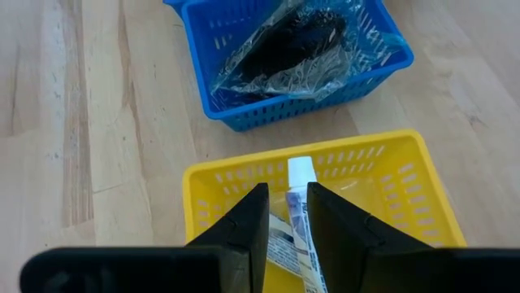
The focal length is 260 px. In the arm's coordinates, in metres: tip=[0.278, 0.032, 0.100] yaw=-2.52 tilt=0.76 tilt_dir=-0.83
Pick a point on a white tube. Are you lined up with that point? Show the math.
White tube: pixel (296, 203)
Spot straight below the gripper: (287, 210)
Offset right in the image ≈ 0.006 m
Offset up in the image ≈ 0.003 m
Image right, in the arm's axes = (cos(yaw), sin(yaw)) = (cos(-2.52), sin(-2.52)) = (-0.813, -0.582)
Image up, in the arm's axes = (-sin(yaw), cos(yaw)) = (0.582, -0.813)
Move = offset right × image right + offset up × image up = 0.006 × (-0.813, -0.582) + 0.003 × (0.582, -0.813) = (-0.003, -0.006) m
Goal = tip + move = (0.278, 0.032) + (-0.003, -0.006) = (0.275, 0.026) m
Distance to move = √((-0.003)² + (-0.006)²) = 0.007 m
Lined up (within 0.02 m)? 0.007 < 0.02, so yes
